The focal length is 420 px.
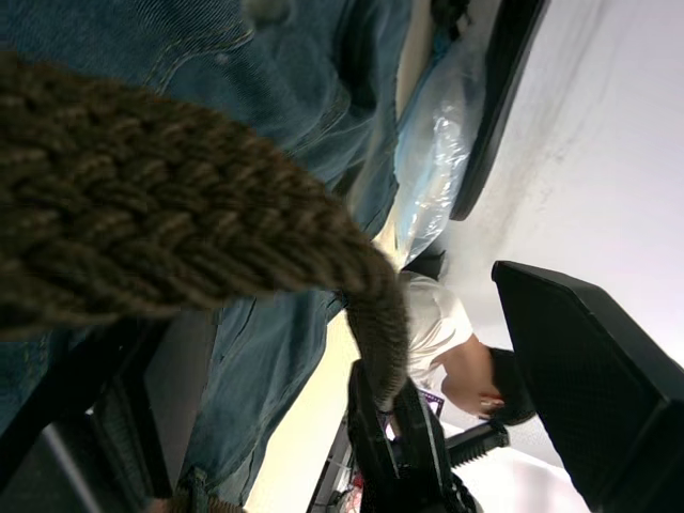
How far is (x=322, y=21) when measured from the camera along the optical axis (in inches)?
8.39

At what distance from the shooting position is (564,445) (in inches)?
2.95

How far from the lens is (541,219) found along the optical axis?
910 millimetres

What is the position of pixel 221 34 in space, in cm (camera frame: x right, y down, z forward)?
(-3.8, -7.0, 13.3)

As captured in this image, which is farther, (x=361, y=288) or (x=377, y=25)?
(x=377, y=25)

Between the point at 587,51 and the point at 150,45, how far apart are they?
2.269 ft

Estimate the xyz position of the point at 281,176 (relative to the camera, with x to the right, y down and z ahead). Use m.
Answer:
(-0.010, -0.013, 0.070)

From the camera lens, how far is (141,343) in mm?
66

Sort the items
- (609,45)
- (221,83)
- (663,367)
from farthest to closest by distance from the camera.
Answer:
1. (609,45)
2. (221,83)
3. (663,367)

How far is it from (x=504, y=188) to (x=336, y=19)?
2.313 feet

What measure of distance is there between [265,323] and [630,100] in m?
0.683

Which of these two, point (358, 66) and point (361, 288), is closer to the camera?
point (361, 288)

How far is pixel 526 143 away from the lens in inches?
30.12

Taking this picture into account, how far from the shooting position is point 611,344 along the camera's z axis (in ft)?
0.210

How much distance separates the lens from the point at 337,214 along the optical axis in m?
0.071

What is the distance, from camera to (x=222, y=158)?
67 millimetres

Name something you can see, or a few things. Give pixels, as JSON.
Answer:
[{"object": "strand", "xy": [161, 214]}]

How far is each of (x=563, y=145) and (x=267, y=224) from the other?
82.4 cm
